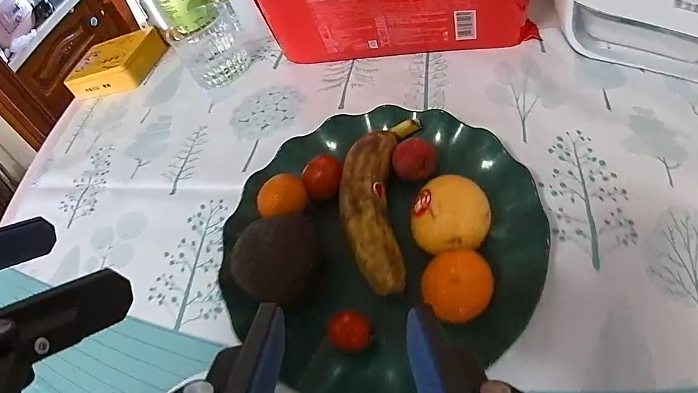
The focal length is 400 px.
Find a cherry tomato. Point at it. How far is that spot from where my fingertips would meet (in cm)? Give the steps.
Where the fingertips would meet: pixel (348, 320), depth ≈ 12.9 cm
Cherry tomato: pixel (349, 329), depth ≈ 24.6 cm
Ahead = object depth − fingertip depth = 24.6 − 12.9 = 11.7 cm
Right of the fingertips ≈ 0.2 cm
Down from the fingertips ≈ 3.9 cm
Straight-line distance = √(ahead² + right² + down²) = √(11.7² + 0.2² + 3.9²) = 12.3 cm
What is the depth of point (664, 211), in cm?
25.0
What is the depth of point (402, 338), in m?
0.255
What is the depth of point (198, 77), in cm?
46.8
